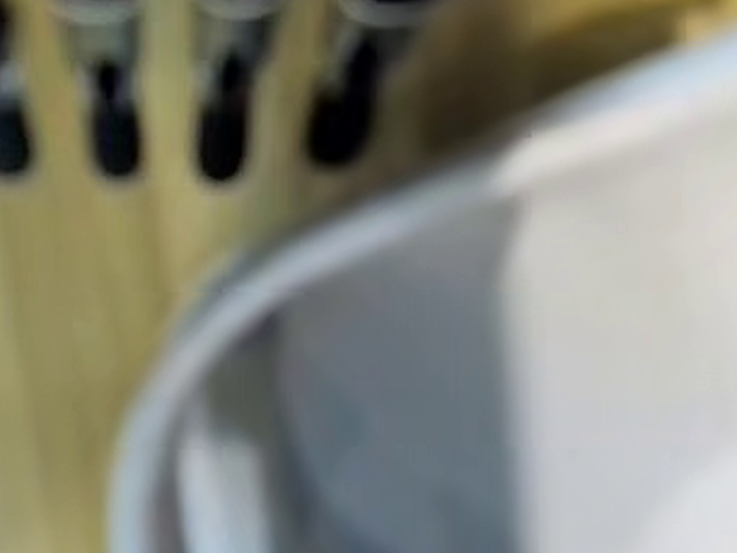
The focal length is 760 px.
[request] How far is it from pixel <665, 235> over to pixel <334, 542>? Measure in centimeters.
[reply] 10.1 centimeters
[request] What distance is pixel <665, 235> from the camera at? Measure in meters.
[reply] 0.156 meters
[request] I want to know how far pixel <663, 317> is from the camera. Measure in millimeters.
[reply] 162 millimeters
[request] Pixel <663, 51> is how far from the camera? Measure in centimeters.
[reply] 18.3 centimeters
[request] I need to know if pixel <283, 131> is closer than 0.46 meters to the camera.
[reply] yes
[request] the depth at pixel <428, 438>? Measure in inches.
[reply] 7.2 inches
